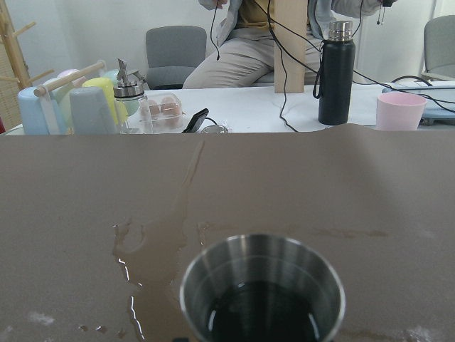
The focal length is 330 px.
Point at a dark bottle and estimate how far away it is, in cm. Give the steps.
Location: (338, 49)
Opposite edges: (321, 71), (352, 74)
Span in pixels = sqrt((352 - 321)**2 + (74 - 71)**2) = 31 px
Actual span ~ 6.9 cm
Distance from the camera = focal length * actual span / span in pixels = 330 * 6.9 / 31 = 73.5 cm
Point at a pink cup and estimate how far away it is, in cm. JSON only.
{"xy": [399, 110], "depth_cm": 53.0}
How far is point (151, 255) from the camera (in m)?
0.283
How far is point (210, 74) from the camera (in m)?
1.261
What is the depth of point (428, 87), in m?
0.907
